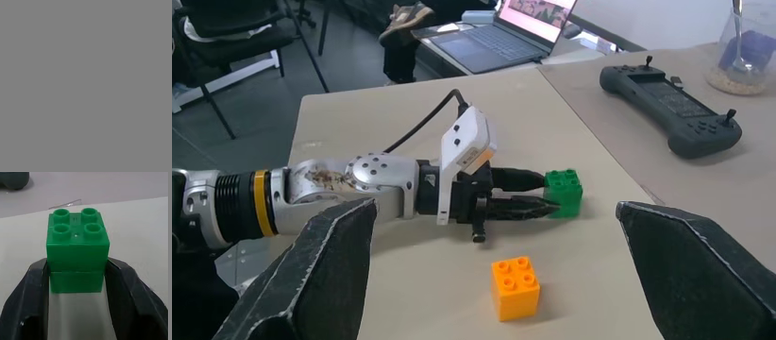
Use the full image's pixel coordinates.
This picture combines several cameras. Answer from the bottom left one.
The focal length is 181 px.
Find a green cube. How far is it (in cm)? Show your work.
Location: (76, 251)
Endpoints: (46, 250), (108, 250)
Span in pixels = 108 - 46 = 62 px
True span: about 3.1 cm
Distance from the camera = focal length * true span / span in pixels = 181 * 3.1 / 62 = 9.1 cm
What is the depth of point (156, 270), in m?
0.111
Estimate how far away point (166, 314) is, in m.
0.067
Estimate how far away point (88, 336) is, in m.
0.090
